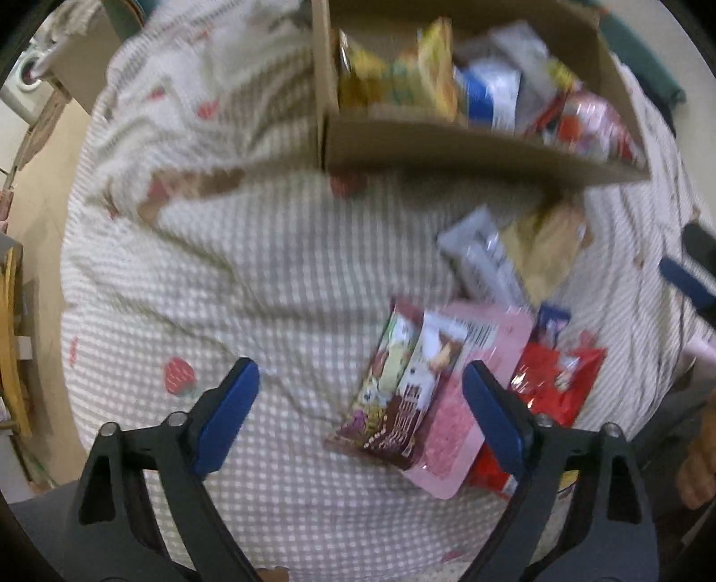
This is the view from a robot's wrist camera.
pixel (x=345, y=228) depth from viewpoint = 150 millimeters
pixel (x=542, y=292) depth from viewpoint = 162 millimeters
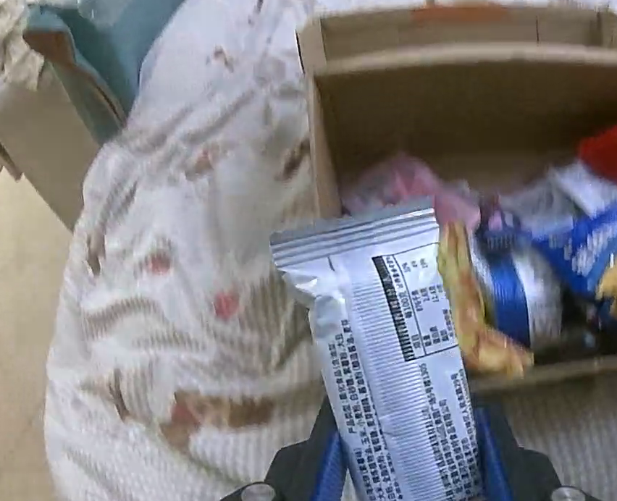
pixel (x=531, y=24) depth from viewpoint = 359 millimeters
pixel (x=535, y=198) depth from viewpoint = 258 millimeters
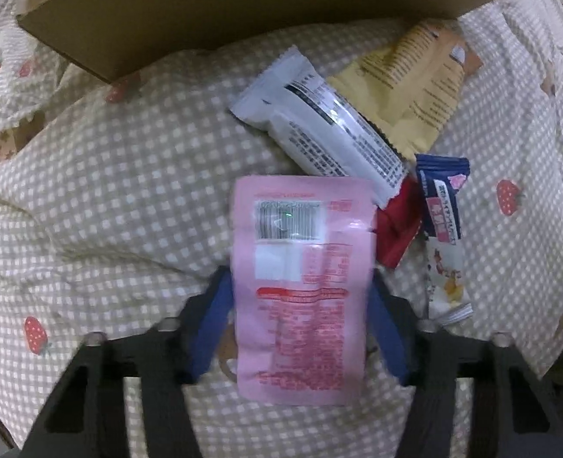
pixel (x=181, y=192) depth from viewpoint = 107 millimeters
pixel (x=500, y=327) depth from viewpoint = 112 millimeters
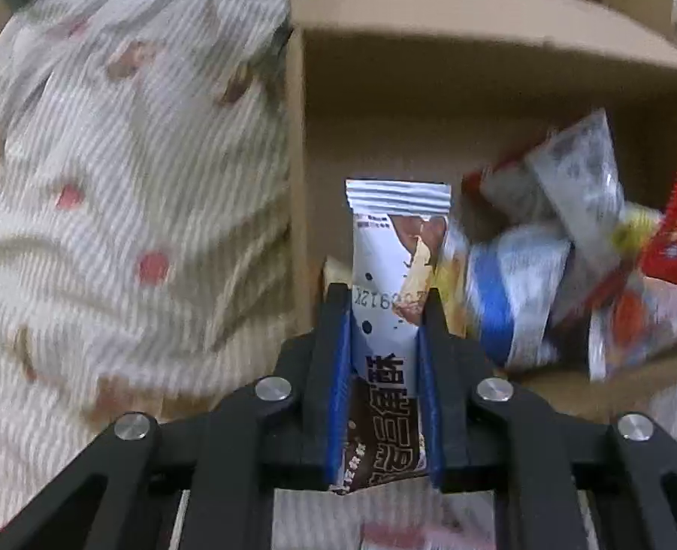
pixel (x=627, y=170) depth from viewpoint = 297 millimeters
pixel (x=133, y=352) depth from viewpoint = 245 millimeters
